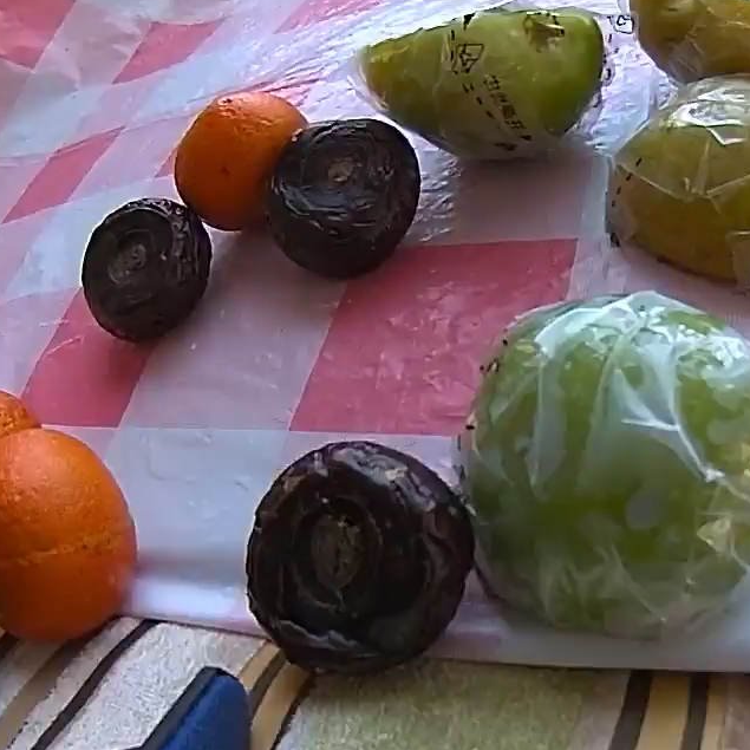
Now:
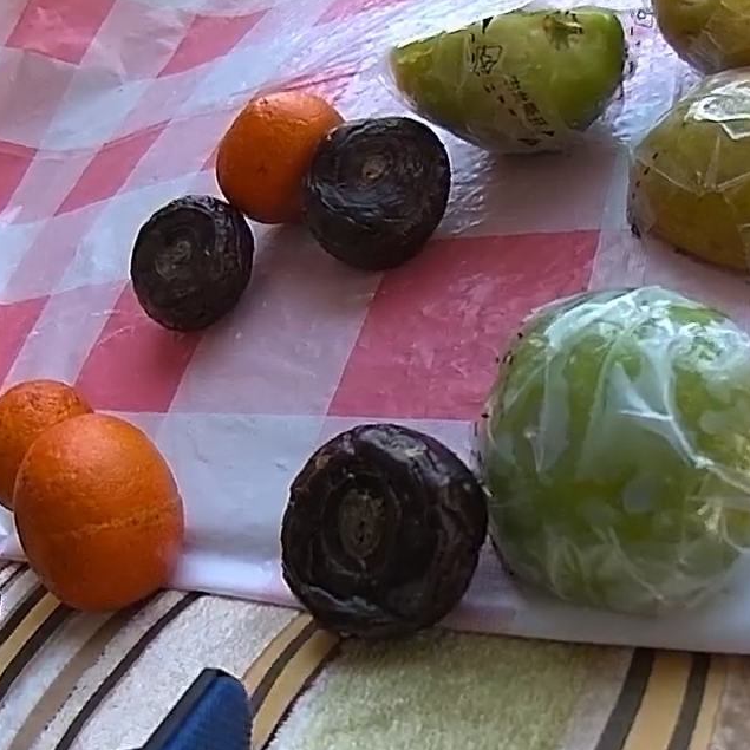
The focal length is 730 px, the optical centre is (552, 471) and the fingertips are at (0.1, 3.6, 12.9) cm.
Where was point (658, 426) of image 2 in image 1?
[664, 436]
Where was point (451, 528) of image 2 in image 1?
[439, 558]
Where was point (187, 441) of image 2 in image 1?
[139, 457]
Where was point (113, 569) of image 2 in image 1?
[63, 597]
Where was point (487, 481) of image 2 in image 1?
[471, 498]
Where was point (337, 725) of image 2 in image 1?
out of view
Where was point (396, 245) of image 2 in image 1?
[364, 251]
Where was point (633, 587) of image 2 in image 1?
[636, 609]
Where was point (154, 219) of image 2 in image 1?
[108, 221]
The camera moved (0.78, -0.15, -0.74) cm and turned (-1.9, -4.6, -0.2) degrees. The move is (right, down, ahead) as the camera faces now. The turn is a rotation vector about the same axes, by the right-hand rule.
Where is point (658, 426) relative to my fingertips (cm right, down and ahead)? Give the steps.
Match in image 1: (664, 436)
Lens distortion: small
Without the rotation = (664, 436) rotated by (1.9, 4.6, 0.2) degrees = (725, 411)
Parallax in x = 725 − 658 = 67 px
Pixels from centre = 725 − 552 = 173 px
Depth = (focal length × move right − pixels from centre × move ahead) ÷ parallax = (730 × 0.78 − 173 × (-0.74)) ÷ 67 = (569.4 − (-128.02)) ÷ 67 = 697.42 ÷ 67 = 10.4 cm
Right of the camera = (x − centre x) × depth ÷ focal length = (658 − 552) × 10.4 ÷ 730 = 1.5 cm
Down from the camera = (y − centre y) × depth ÷ focal length = (426 − 471) × 10.4 ÷ 730 = -0.6 cm
Offset = (right, down, depth) − fingertips = (1.5, -0.6, 10.4) − (0.1, 3.6, 12.9) = (1.4, -4.2, -2.5) cm
Between the fingers? no
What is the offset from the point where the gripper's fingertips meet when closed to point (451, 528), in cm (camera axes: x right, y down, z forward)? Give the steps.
Match in image 1: (439, 558)
Lens distortion: small
Without the rotation = (439, 558) rotated by (1.9, 4.6, 0.2) degrees = (498, 533)
Parallax in x = 498 − 451 = 47 px
Pixels from centre = 498 − 552 = -54 px
Depth = (focal length × move right − pixels from centre × move ahead) ÷ parallax = (730 × 0.78 − (-54) × (-0.74)) ÷ 47 = (569.4 − 39.96) ÷ 47 = 529.44 ÷ 47 = 11.3 cm
Right of the camera = (x − centre x) × depth ÷ focal length = (451 − 552) × 11.3 ÷ 730 = -1.6 cm
Down from the camera = (y − centre y) × depth ÷ focal length = (528 − 471) × 11.3 ÷ 730 = 0.9 cm
Offset = (right, down, depth) − fingertips = (-1.6, 0.9, 11.3) − (0.1, 3.6, 12.9) = (-1.7, -2.7, -1.6) cm
Between the fingers? no
